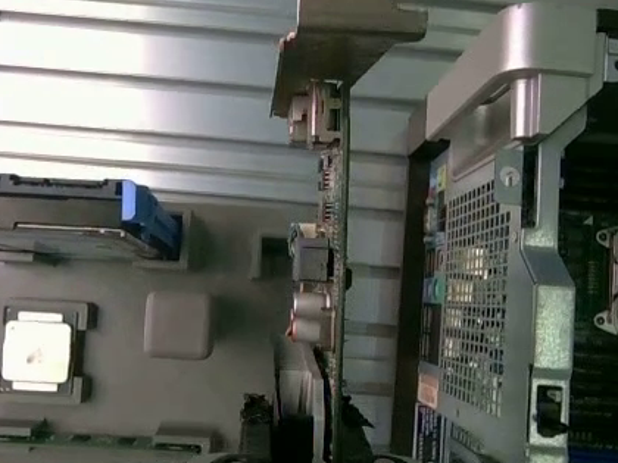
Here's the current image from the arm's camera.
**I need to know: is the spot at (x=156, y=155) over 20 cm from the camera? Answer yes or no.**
yes

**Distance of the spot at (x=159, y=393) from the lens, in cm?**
37.4 cm

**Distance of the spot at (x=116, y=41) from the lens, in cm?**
40.5 cm

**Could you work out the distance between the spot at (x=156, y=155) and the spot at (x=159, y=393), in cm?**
16.2 cm

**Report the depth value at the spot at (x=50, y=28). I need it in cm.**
40.3 cm

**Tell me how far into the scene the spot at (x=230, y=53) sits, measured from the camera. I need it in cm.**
41.1 cm

